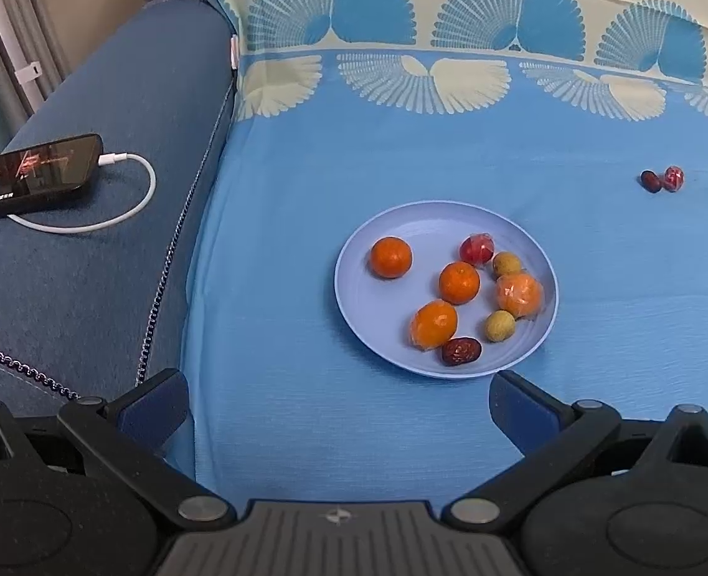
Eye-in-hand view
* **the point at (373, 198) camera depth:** 51.0 cm.
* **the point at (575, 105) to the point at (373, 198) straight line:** 38.3 cm.
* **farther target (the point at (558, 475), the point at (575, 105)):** The point at (575, 105).
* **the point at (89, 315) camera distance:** 28.0 cm.
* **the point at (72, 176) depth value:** 29.1 cm.
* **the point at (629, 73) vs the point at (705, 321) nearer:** The point at (705, 321).
